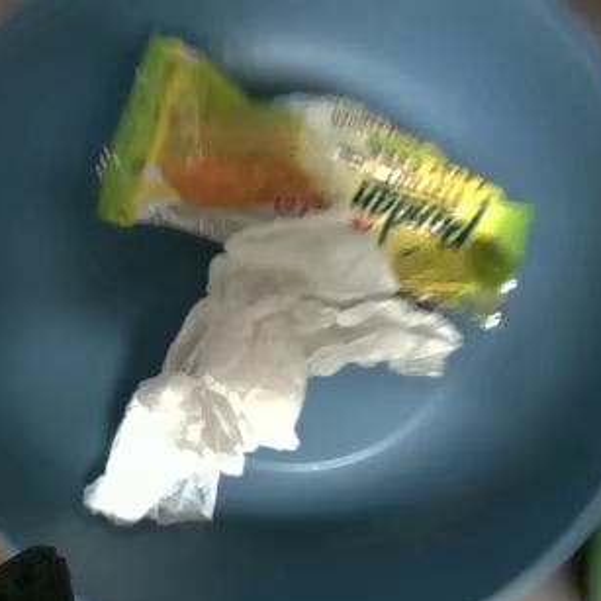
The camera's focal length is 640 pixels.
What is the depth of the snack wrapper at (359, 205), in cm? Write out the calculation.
Actual span ≈ 12.9 cm
Opposite edges: (122, 122), (517, 261)
Apparent span = √((517 - 122)² + (261 - 122)²) = 419 px
Distance from the camera = focal length · actual span / apparent span = 640 · 12.9 / 419 = 19.7 cm
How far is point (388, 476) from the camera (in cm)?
20.8
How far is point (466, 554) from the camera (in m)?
0.180
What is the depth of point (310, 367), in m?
0.183
